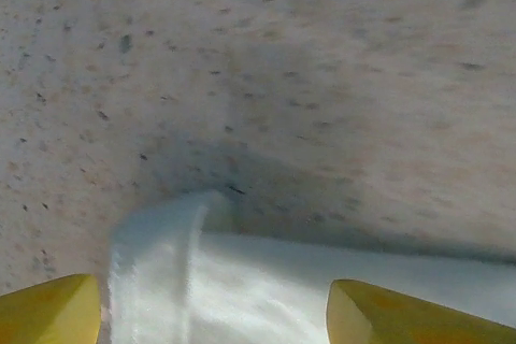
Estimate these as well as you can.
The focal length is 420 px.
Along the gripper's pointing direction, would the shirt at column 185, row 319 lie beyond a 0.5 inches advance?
yes
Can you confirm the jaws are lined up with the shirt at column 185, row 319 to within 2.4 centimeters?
no
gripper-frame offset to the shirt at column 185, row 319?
0.3 inches to the left, then 1.4 inches down, then 1.0 inches forward
